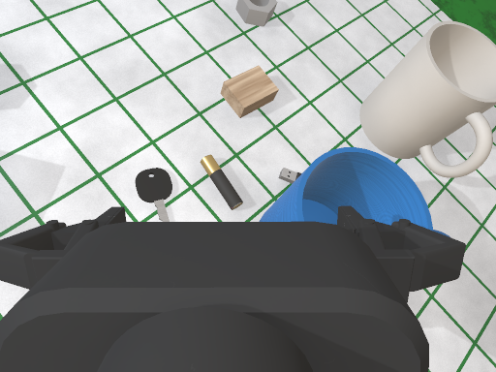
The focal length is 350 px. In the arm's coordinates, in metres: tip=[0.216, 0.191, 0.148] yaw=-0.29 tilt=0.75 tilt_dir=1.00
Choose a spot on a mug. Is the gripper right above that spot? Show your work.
Mug: pixel (433, 101)
Going straight down, the gripper lands at: (208, 249)
Gap right in the image ~ 0.148 m
Gap up in the image ~ 0.102 m
Image right, in the arm's axes = (cos(yaw), sin(yaw)) = (cos(-0.29), sin(-0.29)) = (0.958, -0.286)
Image up, in the arm's axes = (-sin(yaw), cos(yaw)) = (0.286, 0.958)
Move = gap right * image right + gap up * image up = 0.148 * (0.958, -0.286) + 0.102 * (0.286, 0.958) = (0.171, 0.055) m
New position = tip + move = (0.216, 0.191) + (0.171, 0.055) = (0.387, 0.246) m
Distance to move = sqrt(0.171**2 + 0.055**2) = 0.180 m
Lined up (within 0.02 m)? 0.180 >= 0.02, so no
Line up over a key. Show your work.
Key: pixel (155, 189)
Going straight down, the gripper lands at: (208, 249)
Gap right in the image ~ -0.040 m
Gap up in the image ~ 0.040 m
Image right, in the arm's axes = (cos(yaw), sin(yaw)) = (cos(-0.29), sin(-0.29)) = (0.958, -0.286)
Image up, in the arm's axes = (-sin(yaw), cos(yaw)) = (0.286, 0.958)
Move = gap right * image right + gap up * image up = -0.040 * (0.958, -0.286) + 0.040 * (0.286, 0.958) = (-0.027, 0.050) m
New position = tip + move = (0.216, 0.191) + (-0.027, 0.050) = (0.189, 0.241) m
Distance to move = sqrt((-0.027)**2 + 0.050**2) = 0.057 m
Lined up already (within 0.02 m)? 0.057 >= 0.02, so no
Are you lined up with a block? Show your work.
Block: pixel (249, 91)
Going straight down, the gripper lands at: (208, 249)
Gap right in the image ~ 0.025 m
Gap up in the image ~ 0.129 m
Image right, in the arm's axes = (cos(yaw), sin(yaw)) = (cos(-0.29), sin(-0.29)) = (0.958, -0.286)
Image up, in the arm's axes = (-sin(yaw), cos(yaw)) = (0.286, 0.958)
Move = gap right * image right + gap up * image up = 0.025 * (0.958, -0.286) + 0.129 * (0.286, 0.958) = (0.061, 0.116) m
New position = tip + move = (0.216, 0.191) + (0.061, 0.116) = (0.277, 0.307) m
Distance to move = sqrt(0.061**2 + 0.116**2) = 0.131 m
Lined up (within 0.02 m)? 0.131 >= 0.02, so no
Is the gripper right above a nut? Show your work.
Nut: pixel (256, 13)
Going straight down, the gripper lands at: (208, 249)
Gap right in the image ~ 0.033 m
Gap up in the image ~ 0.219 m
Image right, in the arm's axes = (cos(yaw), sin(yaw)) = (cos(-0.29), sin(-0.29)) = (0.958, -0.286)
Image up, in the arm's axes = (-sin(yaw), cos(yaw)) = (0.286, 0.958)
Move = gap right * image right + gap up * image up = 0.033 * (0.958, -0.286) + 0.219 * (0.286, 0.958) = (0.094, 0.200) m
New position = tip + move = (0.216, 0.191) + (0.094, 0.200) = (0.310, 0.391) m
Distance to move = sqrt(0.094**2 + 0.200**2) = 0.221 m
Lined up (within 0.02 m)? 0.221 >= 0.02, so no
